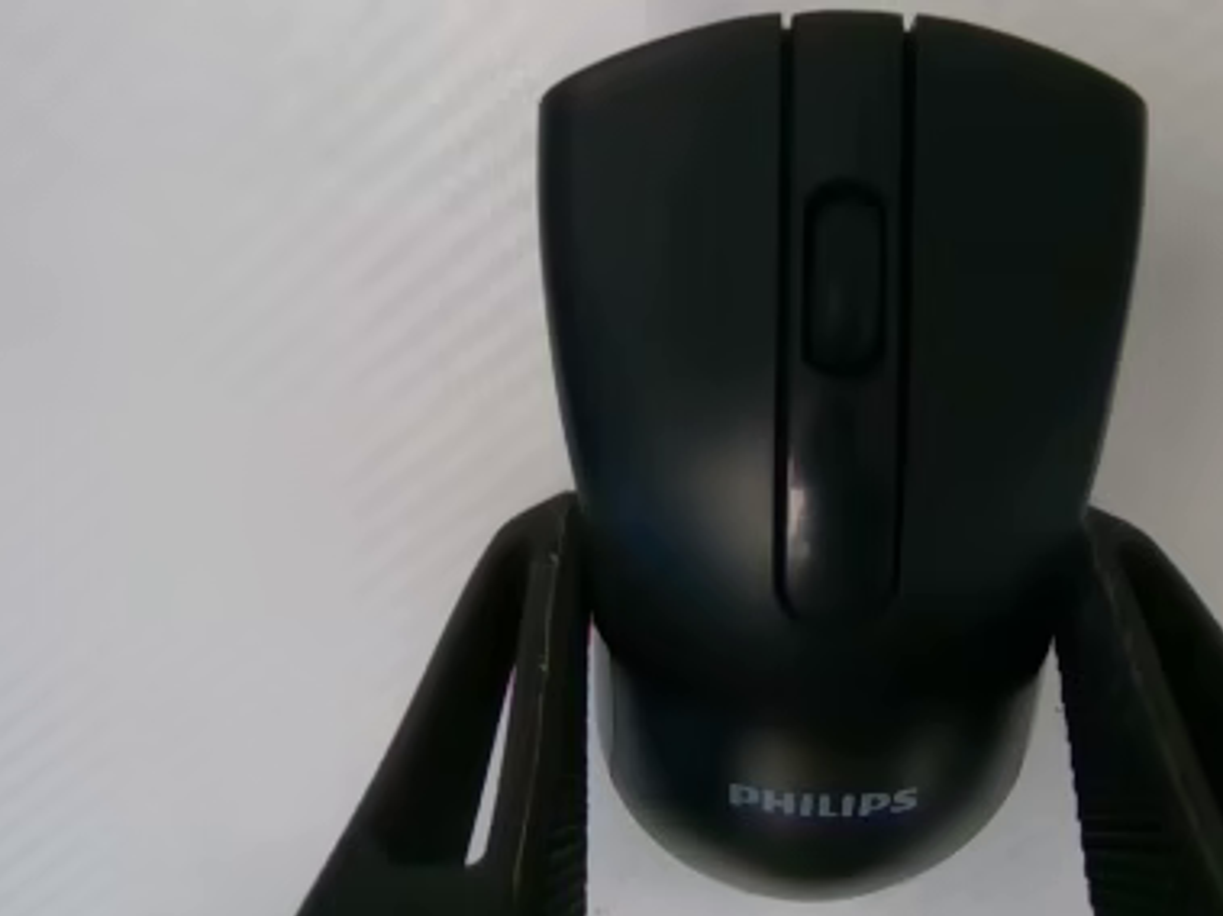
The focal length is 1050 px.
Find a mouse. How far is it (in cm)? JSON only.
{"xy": [847, 179], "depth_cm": 9.1}
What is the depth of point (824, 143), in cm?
9.1
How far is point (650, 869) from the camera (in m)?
0.185
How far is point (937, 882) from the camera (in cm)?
18.5
